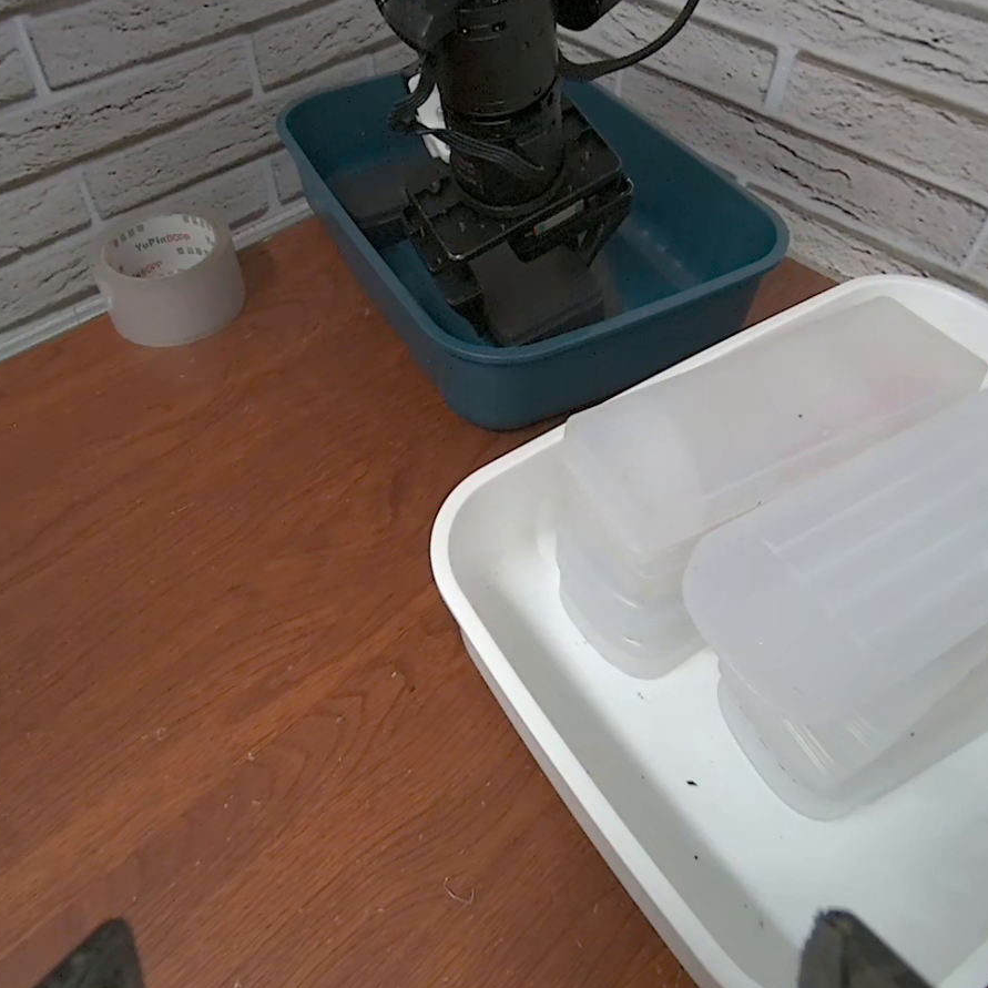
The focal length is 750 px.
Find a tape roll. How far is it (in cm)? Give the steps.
Location: (164, 313)
Endpoints: (104, 295), (237, 257)
Size in the image = sqrt((237 - 104)^2 + (295 - 257)^2) = 138 px
Actual size ≈ 8.9 cm
Depth = focal length * actual size / size in the image = 750 * 8.9 / 138 = 48.4 cm
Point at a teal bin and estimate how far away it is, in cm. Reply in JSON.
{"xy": [696, 244], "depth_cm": 53.4}
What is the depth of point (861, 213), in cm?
55.0
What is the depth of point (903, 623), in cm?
27.5
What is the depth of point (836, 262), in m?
0.58
